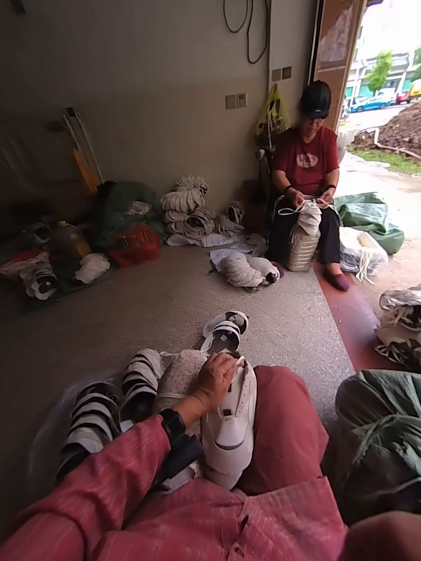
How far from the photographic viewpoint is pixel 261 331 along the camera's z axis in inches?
44.62

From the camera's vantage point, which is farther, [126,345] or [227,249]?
[227,249]

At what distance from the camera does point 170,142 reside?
2.206 m

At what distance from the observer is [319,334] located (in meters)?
1.075

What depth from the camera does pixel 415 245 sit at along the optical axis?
1.798m

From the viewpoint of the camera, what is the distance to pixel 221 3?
1.432 meters

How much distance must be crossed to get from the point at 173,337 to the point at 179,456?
0.797 m

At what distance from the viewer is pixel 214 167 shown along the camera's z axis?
236.8 cm

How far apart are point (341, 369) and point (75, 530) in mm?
1016

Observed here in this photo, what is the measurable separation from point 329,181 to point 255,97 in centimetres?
99.4

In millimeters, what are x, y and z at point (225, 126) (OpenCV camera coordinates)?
(151, -1515, 2074)

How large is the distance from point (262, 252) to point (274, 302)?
503 millimetres

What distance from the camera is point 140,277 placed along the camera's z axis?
154.3 centimetres

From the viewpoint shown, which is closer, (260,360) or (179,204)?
(260,360)

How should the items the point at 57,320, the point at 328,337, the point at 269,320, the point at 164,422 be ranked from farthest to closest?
the point at 57,320
the point at 269,320
the point at 328,337
the point at 164,422

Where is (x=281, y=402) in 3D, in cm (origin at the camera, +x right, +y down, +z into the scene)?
(15.2, 26.2, 45.1)

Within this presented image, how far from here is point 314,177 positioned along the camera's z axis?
4.636 feet

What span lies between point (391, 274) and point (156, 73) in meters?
2.531

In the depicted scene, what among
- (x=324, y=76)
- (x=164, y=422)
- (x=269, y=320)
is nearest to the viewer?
(x=164, y=422)

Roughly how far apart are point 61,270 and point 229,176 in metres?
1.910

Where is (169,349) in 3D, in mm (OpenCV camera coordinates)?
(-209, 356, 1088)

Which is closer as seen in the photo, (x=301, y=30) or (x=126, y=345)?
(x=126, y=345)

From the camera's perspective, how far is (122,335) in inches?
45.73
